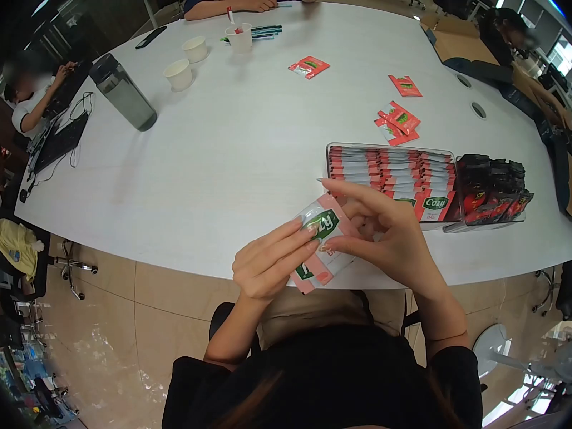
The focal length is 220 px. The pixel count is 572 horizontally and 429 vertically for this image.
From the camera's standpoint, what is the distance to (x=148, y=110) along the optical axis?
375mm

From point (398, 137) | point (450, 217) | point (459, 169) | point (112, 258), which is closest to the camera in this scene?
point (459, 169)

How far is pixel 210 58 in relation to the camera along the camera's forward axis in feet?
1.522

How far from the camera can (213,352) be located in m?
0.314

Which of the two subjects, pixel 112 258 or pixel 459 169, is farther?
pixel 112 258

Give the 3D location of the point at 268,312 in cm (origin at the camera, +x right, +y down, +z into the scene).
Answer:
(-4.2, 23.4, 48.8)

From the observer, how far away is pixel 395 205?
0.172 m

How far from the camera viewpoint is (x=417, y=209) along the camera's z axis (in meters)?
0.281

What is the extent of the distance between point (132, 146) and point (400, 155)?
1.673 ft

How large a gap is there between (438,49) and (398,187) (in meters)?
0.661

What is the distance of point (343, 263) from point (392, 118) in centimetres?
31.3

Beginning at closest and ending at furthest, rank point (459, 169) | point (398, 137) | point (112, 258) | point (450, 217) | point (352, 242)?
point (352, 242), point (459, 169), point (450, 217), point (398, 137), point (112, 258)

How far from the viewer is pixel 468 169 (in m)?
0.231

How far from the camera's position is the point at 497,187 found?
23.2 cm

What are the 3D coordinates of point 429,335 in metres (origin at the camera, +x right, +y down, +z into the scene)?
(0.237, 0.202, 0.264)

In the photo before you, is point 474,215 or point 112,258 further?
point 112,258

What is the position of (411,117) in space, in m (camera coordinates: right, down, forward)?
(0.249, -0.193, 0.355)

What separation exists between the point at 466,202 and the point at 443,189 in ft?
0.185

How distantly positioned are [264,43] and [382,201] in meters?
0.555

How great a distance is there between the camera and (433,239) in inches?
12.12

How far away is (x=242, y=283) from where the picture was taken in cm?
21.5

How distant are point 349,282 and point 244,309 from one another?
0.151m
